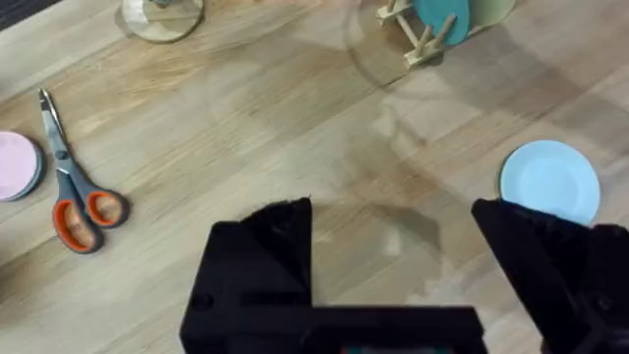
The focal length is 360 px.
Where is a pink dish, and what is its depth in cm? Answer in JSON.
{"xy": [15, 164], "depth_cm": 41.4}
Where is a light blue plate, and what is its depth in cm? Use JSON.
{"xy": [550, 182], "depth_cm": 42.1}
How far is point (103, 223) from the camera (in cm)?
40.2
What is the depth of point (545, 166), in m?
0.424
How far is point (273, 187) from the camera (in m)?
0.423
